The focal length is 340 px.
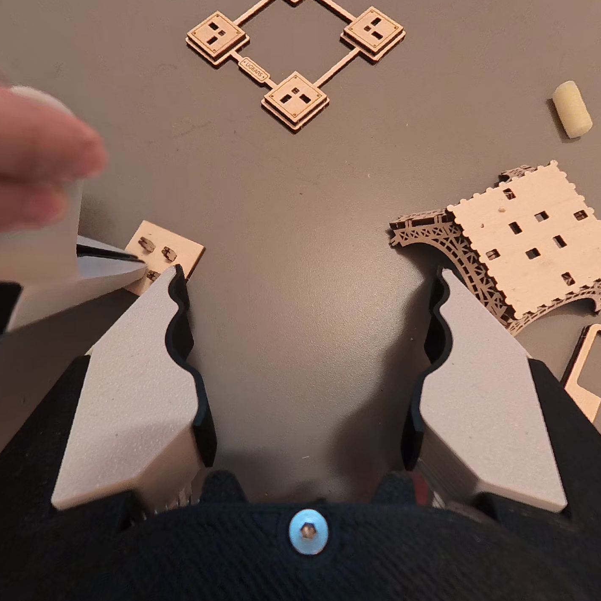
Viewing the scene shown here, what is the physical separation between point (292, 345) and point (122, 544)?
9.8cm

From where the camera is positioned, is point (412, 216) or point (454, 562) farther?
point (412, 216)

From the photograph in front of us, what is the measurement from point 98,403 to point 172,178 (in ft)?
0.405

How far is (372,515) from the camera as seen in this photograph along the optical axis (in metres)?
0.052

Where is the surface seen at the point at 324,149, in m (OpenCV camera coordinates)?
(0.012, -0.074, 0.166)

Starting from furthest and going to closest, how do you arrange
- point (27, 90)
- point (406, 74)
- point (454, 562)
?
point (406, 74), point (27, 90), point (454, 562)

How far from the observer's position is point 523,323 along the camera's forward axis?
0.121 meters

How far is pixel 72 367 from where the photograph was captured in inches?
3.28

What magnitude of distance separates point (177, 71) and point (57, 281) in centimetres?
14.2

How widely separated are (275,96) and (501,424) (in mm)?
168

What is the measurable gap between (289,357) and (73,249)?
0.084 metres

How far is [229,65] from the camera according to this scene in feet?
0.591

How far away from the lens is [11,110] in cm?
7.2

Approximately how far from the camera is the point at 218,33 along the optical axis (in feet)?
0.586

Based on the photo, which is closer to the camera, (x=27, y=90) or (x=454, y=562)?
(x=454, y=562)

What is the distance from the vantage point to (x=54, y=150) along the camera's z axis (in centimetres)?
8.2

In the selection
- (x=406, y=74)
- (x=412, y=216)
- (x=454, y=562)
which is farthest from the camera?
(x=406, y=74)

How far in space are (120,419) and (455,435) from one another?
68 mm

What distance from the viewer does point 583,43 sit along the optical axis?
0.569ft

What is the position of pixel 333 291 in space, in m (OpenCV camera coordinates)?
(0.015, -0.004, 0.149)

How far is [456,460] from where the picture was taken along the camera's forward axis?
2.48 inches

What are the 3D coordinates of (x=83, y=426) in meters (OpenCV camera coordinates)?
(-0.043, 0.025, 0.070)
